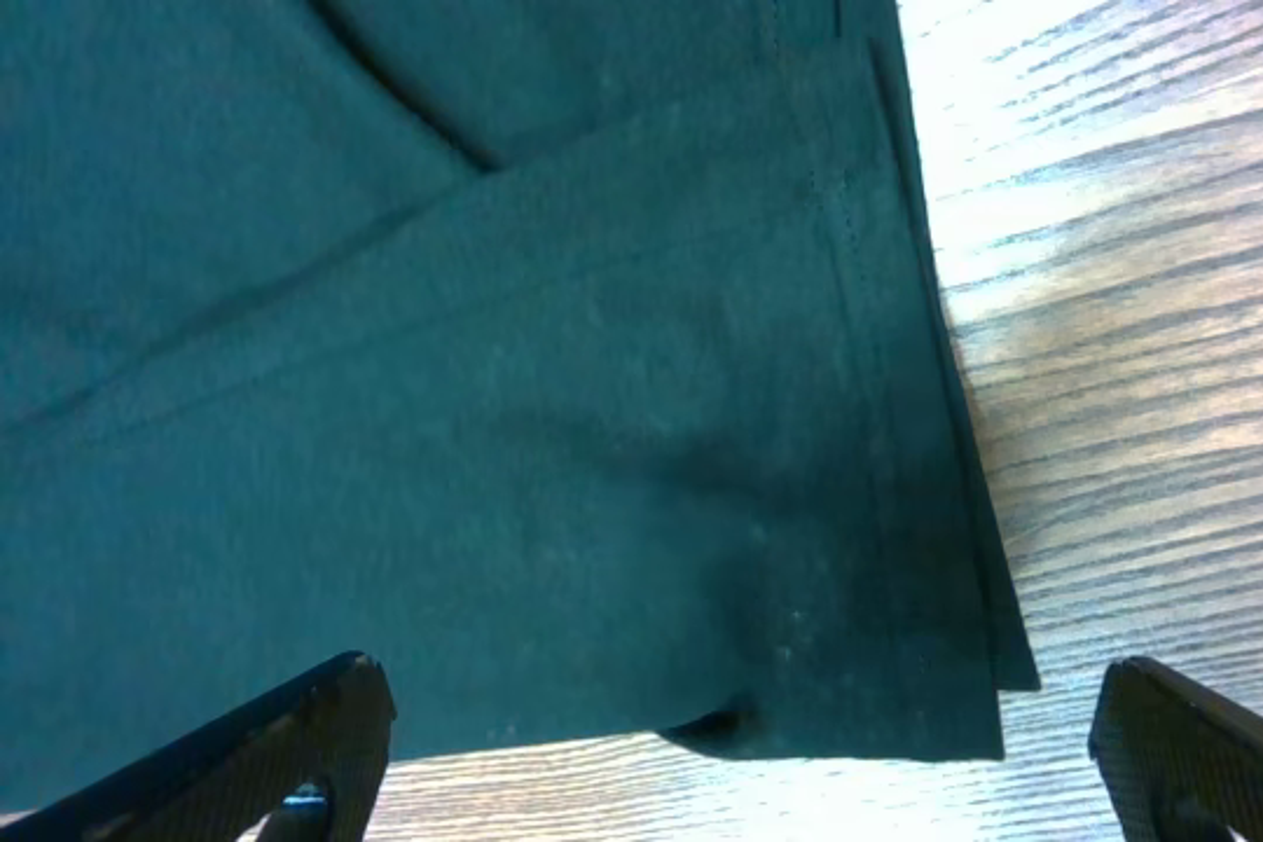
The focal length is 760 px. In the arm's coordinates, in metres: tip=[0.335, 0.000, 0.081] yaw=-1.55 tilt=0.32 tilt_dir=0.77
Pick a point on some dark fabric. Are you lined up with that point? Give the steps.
Dark fabric: pixel (506, 429)
Going straight down, the gripper lands at: (826, 492)
Error right in the picture ~ -0.084 m
Error up in the picture ~ 0.011 m
Picture right, in the arm's axes = (cos(yaw), sin(yaw)) = (cos(-1.55), sin(-1.55)) = (0.021, -1.000)
Picture up, in the arm's axes = (-sin(yaw), cos(yaw)) = (1.000, 0.021)
Move = error right * picture right + error up * picture up = -0.084 * (0.021, -1.000) + 0.011 * (1.000, 0.021) = (0.009, 0.084) m
Target = tip + move = (0.335, 0.000) + (0.009, 0.084) = (0.344, 0.084) m
Distance to move = sqrt(0.009**2 + 0.084**2) = 0.084 m
Lined up (within 0.02 m)? 0.084 >= 0.02, so no
